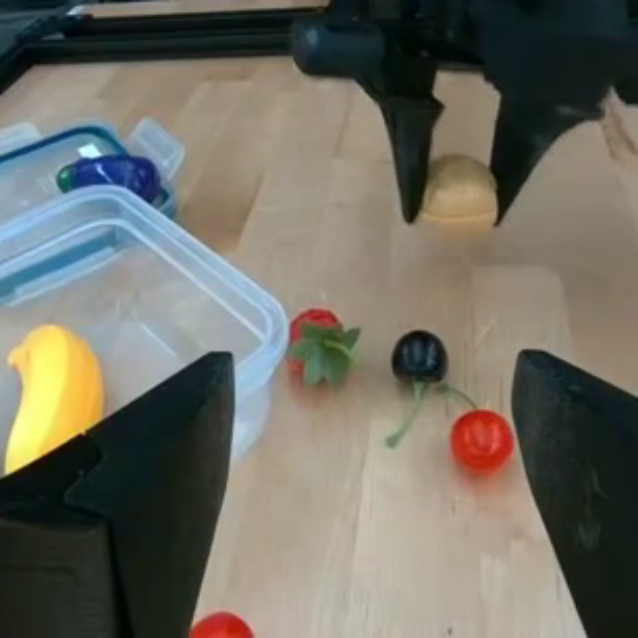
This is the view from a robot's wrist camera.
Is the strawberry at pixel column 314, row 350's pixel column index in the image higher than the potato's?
No.
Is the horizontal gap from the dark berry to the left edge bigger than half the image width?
Yes.
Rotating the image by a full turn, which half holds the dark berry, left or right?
Right.
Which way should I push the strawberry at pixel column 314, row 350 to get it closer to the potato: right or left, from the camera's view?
Right.
